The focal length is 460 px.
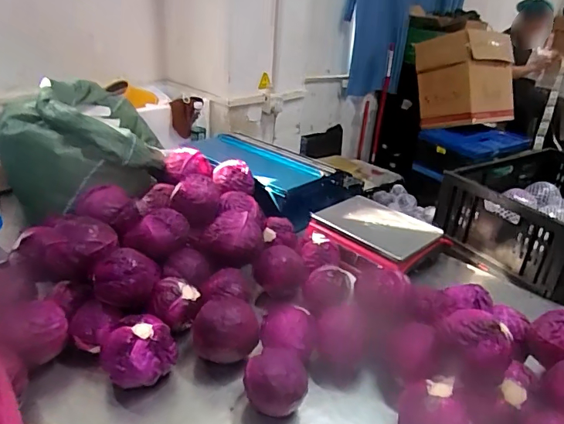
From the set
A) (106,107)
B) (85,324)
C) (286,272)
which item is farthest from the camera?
(106,107)

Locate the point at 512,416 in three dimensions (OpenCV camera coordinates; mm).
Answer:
(389, 344, 767)

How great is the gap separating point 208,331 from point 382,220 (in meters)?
0.65

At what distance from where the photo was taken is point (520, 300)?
3.974 feet

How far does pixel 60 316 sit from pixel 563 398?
892mm

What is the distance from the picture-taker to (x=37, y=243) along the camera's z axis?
3.225 ft

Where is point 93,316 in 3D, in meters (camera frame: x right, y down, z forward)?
(-0.358, 0.199, 0.867)

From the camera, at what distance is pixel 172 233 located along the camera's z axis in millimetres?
1041

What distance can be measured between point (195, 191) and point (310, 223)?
1.190ft

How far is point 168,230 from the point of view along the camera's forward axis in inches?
40.98

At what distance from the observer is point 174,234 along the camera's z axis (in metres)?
1.04

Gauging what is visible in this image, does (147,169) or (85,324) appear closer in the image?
(85,324)

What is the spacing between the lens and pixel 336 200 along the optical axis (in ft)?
4.59

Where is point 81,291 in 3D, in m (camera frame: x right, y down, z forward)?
(-0.426, 0.168, 0.966)

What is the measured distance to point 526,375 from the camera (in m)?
0.80

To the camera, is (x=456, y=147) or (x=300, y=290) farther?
(x=456, y=147)

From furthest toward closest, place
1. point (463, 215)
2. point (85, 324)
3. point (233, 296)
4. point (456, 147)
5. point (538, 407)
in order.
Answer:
point (456, 147)
point (463, 215)
point (233, 296)
point (85, 324)
point (538, 407)

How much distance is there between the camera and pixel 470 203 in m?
1.34

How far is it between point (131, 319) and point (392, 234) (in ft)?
2.36

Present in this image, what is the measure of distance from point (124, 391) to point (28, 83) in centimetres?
131.9

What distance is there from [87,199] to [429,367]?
0.84 metres

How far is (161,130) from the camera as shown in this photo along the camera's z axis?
1.89 meters

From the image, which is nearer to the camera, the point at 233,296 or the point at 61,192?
the point at 233,296
